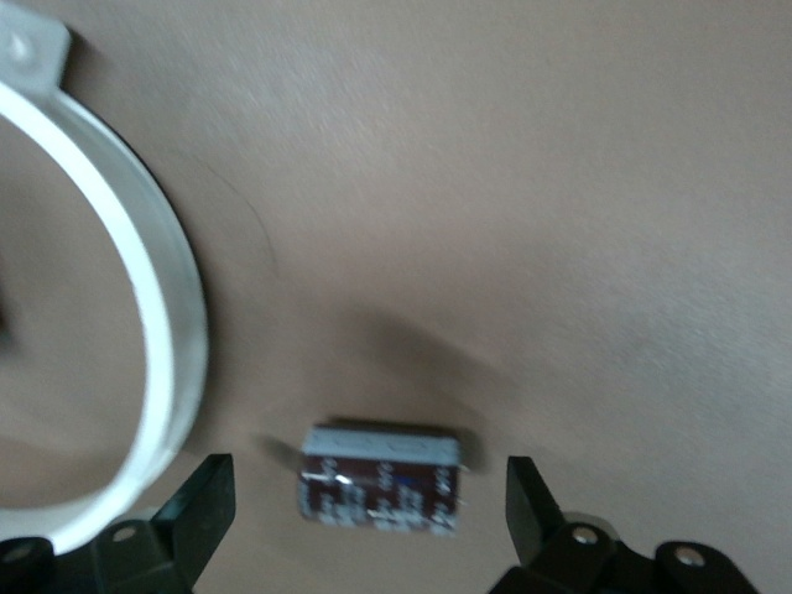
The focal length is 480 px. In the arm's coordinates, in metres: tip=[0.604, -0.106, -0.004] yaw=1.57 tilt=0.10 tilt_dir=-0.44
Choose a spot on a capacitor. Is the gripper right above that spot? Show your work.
Capacitor: at (386, 479)
Where the gripper would land: (369, 483)
Gap right in the picture ≈ 0.008 m
Gap up in the picture ≈ 0.015 m
Picture right, in the arm's axes = (cos(yaw), sin(yaw)) = (cos(1.57), sin(1.57)) = (0.001, 1.000)
Picture up, in the arm's axes = (-sin(yaw), cos(yaw)) = (-1.000, 0.001)
Move = gap right × picture right + gap up × picture up = 0.008 × (0.001, 1.000) + 0.015 × (-1.000, 0.001) = (-0.015, 0.008) m
Goal = tip + move = (0.604, -0.106) + (-0.015, 0.008) = (0.589, -0.098) m
Length of the move = √((-0.015)² + 0.008²) = 0.017 m
Lined up (within 0.02 m)? 0.017 < 0.02, so yes
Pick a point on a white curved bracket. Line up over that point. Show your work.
White curved bracket: at (133, 209)
Where the gripper would land: (369, 483)
Gap right in the picture ≈ -0.060 m
Gap up in the picture ≈ 0.094 m
Picture right, in the arm's axes = (cos(yaw), sin(yaw)) = (cos(1.57), sin(1.57)) = (0.001, 1.000)
Picture up, in the arm's axes = (-sin(yaw), cos(yaw)) = (-1.000, 0.001)
Move = gap right × picture right + gap up × picture up = -0.060 × (0.001, 1.000) + 0.094 × (-1.000, 0.001) = (-0.094, -0.060) m
Goal = tip + move = (0.604, -0.106) + (-0.094, -0.060) = (0.510, -0.166) m
Length of the move = √((-0.094)² + (-0.060)²) = 0.112 m
Lined up already (within 0.02 m)? 0.112 ≥ 0.02, so no
